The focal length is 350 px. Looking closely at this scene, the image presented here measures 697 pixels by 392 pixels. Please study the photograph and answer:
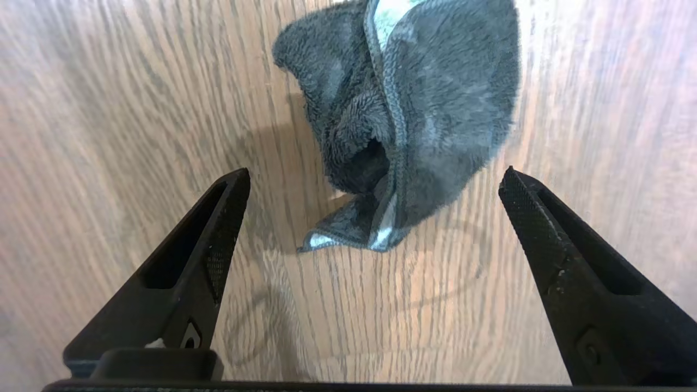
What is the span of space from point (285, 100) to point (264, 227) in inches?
3.46

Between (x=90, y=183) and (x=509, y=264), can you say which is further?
(x=509, y=264)

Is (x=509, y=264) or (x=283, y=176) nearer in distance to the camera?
(x=283, y=176)

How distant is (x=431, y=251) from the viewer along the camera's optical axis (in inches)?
9.93

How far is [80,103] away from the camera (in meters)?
0.205

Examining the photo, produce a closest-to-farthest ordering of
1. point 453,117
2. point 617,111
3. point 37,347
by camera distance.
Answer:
point 453,117 < point 617,111 < point 37,347

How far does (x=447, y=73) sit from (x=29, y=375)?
0.416m

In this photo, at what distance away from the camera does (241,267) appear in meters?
0.256

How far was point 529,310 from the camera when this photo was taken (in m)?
0.279

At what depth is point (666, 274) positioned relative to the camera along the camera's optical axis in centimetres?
26.3

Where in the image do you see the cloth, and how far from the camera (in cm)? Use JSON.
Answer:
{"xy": [403, 114], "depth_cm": 15.0}

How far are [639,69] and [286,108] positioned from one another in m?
0.203

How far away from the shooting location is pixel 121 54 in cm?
19.4

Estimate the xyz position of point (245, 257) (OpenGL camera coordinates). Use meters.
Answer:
(-0.076, -0.047, -0.253)

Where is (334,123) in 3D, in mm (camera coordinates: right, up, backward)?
(-9, 37, -192)

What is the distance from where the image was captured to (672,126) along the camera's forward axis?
21.3cm

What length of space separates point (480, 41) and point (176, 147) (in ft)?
0.591

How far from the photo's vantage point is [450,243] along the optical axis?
0.250 m
